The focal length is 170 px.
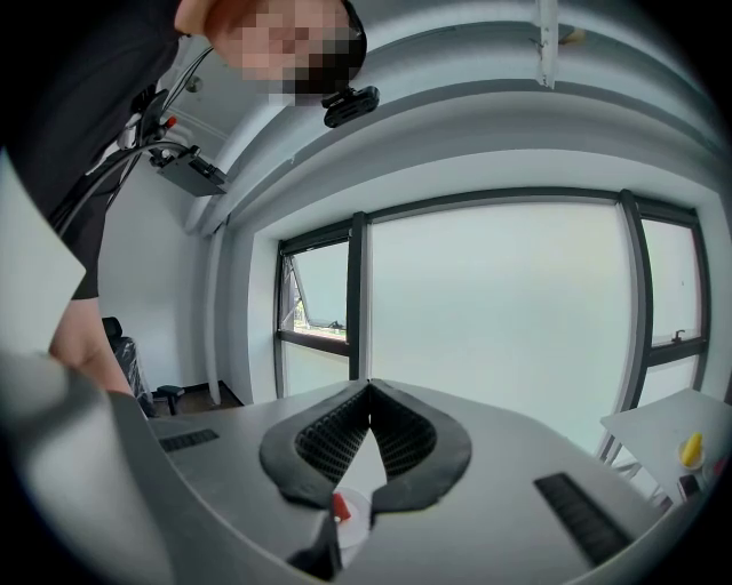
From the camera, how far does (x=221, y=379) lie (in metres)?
1.49

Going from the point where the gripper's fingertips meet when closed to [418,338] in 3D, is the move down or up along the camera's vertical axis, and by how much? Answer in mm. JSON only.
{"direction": "down", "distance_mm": 199}

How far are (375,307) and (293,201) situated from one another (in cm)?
86.4

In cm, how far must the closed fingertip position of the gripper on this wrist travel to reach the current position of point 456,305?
82.5

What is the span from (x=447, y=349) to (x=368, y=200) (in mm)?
894

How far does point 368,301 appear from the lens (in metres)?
1.03

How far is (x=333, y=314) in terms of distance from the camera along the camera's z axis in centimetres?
136.5

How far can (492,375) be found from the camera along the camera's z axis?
2.278 feet

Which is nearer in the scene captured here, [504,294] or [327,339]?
[504,294]

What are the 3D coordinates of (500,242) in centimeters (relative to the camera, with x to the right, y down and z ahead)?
(63.6, -24.0, 71.0)

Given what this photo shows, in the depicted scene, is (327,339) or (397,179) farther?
(327,339)

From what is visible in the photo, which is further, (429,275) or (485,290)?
(429,275)

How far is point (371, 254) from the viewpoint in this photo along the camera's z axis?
1048 millimetres

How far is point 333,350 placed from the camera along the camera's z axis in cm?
108.9

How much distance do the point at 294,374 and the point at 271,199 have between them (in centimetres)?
147.4

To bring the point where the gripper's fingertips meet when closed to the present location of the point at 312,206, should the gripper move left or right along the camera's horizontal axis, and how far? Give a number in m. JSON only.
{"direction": "left", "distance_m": 0.326}

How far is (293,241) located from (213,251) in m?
0.93

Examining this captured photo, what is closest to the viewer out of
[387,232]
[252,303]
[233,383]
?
[387,232]

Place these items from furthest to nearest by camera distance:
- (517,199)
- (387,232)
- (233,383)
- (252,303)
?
(233,383)
(252,303)
(387,232)
(517,199)

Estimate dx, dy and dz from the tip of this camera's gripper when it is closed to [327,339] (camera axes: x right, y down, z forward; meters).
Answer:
(-0.276, 0.269, 1.012)

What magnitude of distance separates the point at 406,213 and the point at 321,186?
500 mm

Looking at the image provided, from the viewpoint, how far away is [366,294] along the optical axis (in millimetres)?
1025

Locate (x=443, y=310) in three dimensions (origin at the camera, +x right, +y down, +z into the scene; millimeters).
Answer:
(373, 93, 837)

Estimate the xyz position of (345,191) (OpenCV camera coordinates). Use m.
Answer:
(-0.120, -0.506, 0.791)

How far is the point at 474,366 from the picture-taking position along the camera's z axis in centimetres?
74.2

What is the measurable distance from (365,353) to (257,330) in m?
0.94

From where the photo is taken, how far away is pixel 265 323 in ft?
4.38
